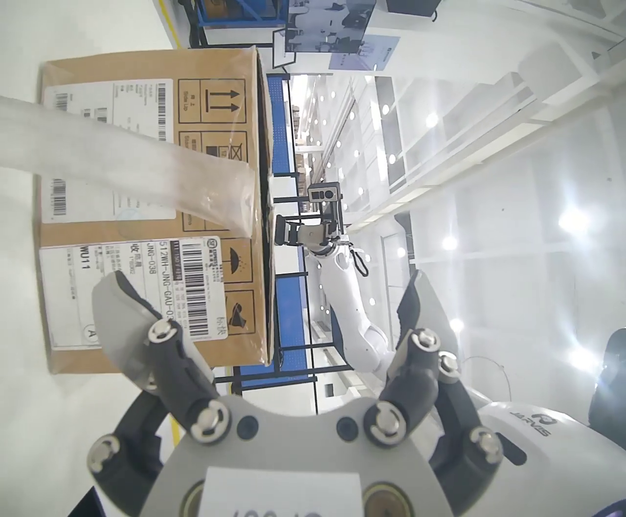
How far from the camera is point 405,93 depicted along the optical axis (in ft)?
14.502

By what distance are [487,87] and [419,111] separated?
1121 millimetres

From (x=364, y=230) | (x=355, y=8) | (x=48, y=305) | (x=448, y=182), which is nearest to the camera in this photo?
(x=48, y=305)

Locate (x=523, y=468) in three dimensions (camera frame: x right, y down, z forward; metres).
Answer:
(0.314, 0.287, 0.285)

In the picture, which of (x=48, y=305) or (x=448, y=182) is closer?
(x=48, y=305)

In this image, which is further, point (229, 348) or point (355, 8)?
point (355, 8)

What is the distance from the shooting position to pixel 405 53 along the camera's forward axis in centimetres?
296.1

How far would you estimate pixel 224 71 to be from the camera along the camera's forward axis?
161mm

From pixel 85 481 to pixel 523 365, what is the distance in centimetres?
563.0

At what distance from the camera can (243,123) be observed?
0.538 feet

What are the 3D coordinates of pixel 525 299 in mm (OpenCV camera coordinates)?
(3955, 646, 3865)

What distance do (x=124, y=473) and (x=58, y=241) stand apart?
0.167 metres

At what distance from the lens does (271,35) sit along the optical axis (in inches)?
105.16

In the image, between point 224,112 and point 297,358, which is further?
point 297,358

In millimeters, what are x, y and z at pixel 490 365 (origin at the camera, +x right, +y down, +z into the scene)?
(3468, 1863, 4035)

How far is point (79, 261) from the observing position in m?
0.154

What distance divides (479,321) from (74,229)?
5.822 m

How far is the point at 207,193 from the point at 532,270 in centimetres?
546.8

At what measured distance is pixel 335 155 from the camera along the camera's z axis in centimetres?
576.3

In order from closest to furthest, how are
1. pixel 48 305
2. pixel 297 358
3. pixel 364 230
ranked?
pixel 48 305
pixel 297 358
pixel 364 230

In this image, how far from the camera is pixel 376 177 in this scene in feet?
17.556

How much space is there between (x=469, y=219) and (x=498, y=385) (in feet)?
10.203

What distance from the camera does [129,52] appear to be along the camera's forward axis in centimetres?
15.3
